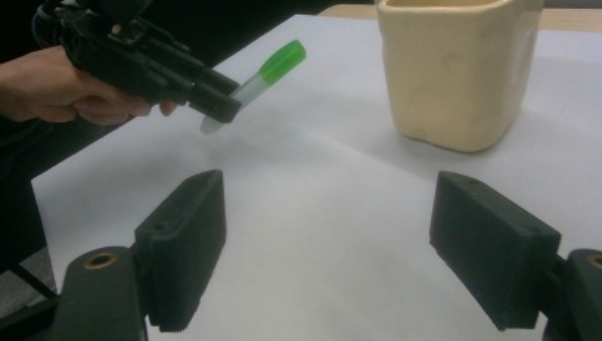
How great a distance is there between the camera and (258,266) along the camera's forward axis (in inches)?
9.06

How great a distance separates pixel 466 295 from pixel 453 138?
0.372 ft

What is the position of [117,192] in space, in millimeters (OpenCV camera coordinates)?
(-201, 24, 348)

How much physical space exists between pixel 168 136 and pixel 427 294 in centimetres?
34.4

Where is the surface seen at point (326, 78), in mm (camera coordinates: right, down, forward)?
(32, -112, 393)

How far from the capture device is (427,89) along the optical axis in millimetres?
222

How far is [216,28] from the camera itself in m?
0.996

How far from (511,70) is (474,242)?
0.165 metres

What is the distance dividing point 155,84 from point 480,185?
0.226 meters

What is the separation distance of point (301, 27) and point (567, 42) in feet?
1.186

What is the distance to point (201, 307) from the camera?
220mm

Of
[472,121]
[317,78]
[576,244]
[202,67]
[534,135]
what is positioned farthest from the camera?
[317,78]

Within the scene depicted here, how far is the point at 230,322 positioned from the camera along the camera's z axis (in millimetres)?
206

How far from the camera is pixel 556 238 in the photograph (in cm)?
6.5

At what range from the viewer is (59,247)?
308 millimetres

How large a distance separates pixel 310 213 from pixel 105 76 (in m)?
0.183

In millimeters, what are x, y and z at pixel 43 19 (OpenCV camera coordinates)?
(-184, -107, 225)

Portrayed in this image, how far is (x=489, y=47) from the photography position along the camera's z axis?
18.0cm

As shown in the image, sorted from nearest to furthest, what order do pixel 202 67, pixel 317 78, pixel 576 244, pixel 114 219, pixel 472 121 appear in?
1. pixel 576 244
2. pixel 472 121
3. pixel 202 67
4. pixel 114 219
5. pixel 317 78

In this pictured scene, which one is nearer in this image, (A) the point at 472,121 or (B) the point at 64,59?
(A) the point at 472,121

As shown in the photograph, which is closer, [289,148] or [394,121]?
[394,121]

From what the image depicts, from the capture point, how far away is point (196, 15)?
3.099ft

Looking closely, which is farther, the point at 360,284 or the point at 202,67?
the point at 202,67
